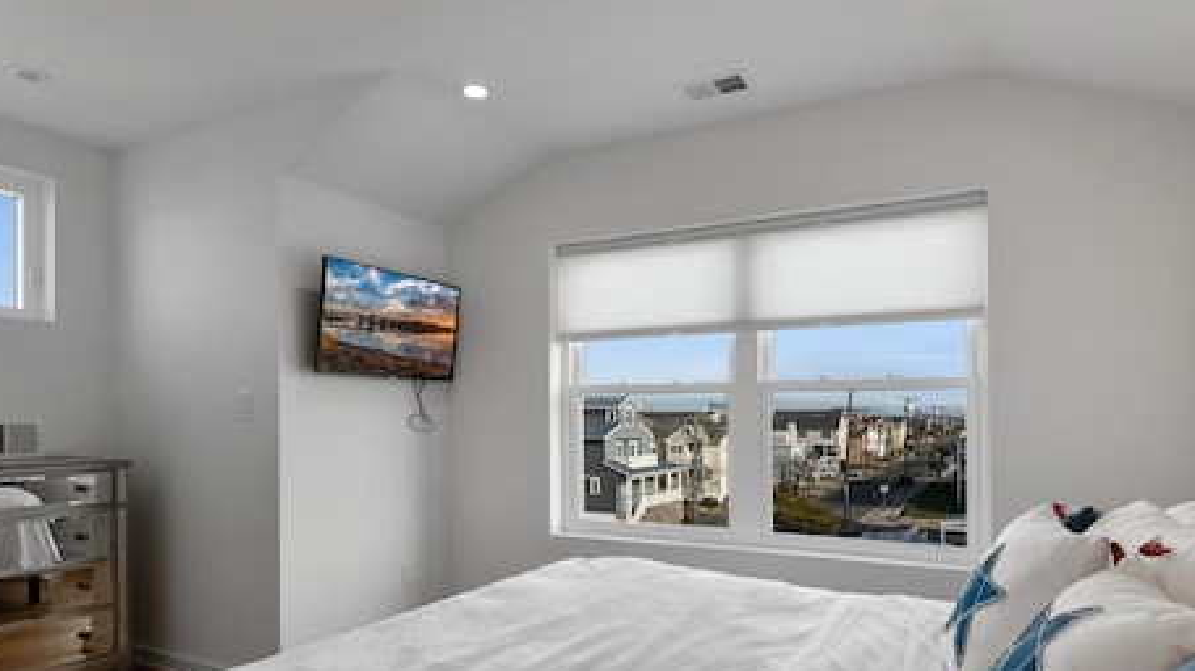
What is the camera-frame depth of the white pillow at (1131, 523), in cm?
151.4
